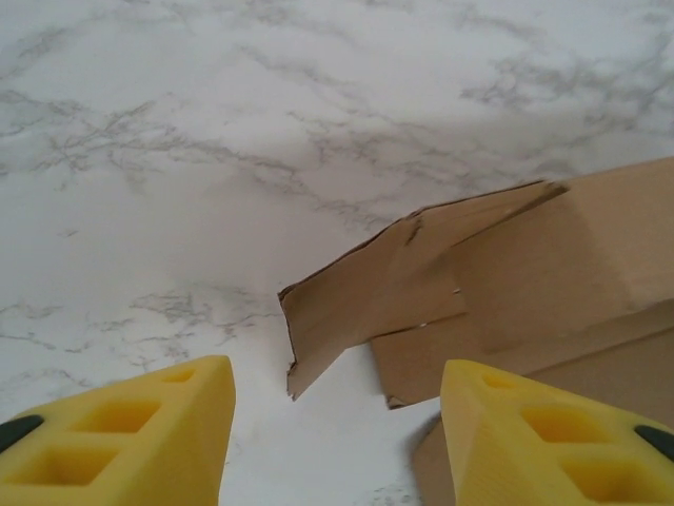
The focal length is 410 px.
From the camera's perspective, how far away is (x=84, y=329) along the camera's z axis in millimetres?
252

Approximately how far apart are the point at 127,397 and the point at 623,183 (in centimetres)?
16.8

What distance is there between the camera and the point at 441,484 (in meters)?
0.245

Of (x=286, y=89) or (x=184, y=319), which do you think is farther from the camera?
(x=286, y=89)

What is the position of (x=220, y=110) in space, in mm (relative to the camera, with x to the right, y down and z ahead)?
(-91, -111, 324)

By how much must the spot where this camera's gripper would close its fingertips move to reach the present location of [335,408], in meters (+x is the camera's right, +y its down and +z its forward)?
(-0.001, 0.067, 0.159)

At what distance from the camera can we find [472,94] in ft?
1.197

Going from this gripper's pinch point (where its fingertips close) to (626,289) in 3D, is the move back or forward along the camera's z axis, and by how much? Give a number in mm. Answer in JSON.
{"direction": "forward", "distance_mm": 33}

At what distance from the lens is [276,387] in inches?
10.02

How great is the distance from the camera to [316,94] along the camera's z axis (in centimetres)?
34.2

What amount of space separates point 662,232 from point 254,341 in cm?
21.5

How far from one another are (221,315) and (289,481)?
0.350 feet

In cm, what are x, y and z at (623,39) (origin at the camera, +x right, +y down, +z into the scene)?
(29.6, -21.7, 41.9)

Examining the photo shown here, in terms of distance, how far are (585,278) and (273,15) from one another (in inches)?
13.81

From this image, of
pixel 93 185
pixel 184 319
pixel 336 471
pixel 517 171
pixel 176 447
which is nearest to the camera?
pixel 176 447

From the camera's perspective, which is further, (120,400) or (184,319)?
(184,319)

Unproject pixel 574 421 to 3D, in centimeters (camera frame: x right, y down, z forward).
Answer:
(4.0, 2.8, 6.8)

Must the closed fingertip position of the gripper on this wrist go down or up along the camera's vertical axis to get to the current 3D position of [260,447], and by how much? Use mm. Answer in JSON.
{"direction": "down", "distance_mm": 86}

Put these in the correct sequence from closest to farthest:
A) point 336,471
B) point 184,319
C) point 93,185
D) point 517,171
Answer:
point 336,471
point 184,319
point 93,185
point 517,171

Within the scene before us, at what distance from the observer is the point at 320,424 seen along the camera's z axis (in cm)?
25.0

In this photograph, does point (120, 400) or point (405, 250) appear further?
point (405, 250)

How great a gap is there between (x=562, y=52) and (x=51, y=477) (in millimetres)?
489

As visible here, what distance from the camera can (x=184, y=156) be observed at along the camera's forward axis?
30.5cm

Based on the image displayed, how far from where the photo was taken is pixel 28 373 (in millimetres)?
239

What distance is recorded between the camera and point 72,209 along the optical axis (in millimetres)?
279

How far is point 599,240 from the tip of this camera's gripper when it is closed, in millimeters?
102

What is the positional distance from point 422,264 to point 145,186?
21.4cm
